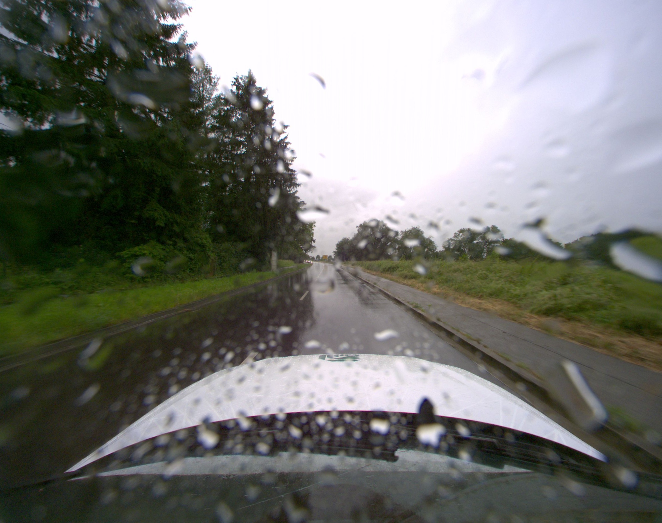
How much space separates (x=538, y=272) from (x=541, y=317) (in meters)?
4.56

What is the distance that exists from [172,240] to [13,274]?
6794 millimetres

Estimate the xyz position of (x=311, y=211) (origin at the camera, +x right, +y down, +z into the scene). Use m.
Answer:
(-4.30, -8.62, 44.43)

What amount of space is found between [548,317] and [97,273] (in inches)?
624

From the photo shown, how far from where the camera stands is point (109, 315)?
18.2 ft

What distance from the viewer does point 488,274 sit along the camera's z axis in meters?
10.7

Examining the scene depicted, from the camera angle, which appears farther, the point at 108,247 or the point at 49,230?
the point at 108,247

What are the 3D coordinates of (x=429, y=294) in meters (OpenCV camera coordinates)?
(4.00, 1.43, 10.57)

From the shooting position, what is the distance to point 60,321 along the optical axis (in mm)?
5017

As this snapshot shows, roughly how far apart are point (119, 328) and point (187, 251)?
1090cm

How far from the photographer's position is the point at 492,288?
8406mm

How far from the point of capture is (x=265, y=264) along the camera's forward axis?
3297 cm

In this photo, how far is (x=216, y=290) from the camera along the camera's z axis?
10.9 m

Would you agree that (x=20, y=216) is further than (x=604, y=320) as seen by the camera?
Yes

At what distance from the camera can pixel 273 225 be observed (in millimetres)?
31850

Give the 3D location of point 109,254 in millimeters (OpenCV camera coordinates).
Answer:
(-12774, -315, 13964)

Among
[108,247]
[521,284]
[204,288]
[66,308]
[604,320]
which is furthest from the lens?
[108,247]

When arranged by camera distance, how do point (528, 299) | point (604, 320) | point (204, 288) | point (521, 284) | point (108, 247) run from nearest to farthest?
point (604, 320)
point (528, 299)
point (521, 284)
point (204, 288)
point (108, 247)

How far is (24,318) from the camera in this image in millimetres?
4597

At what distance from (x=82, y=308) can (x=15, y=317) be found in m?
0.86

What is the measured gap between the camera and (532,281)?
789 centimetres

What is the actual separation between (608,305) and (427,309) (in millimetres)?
3441
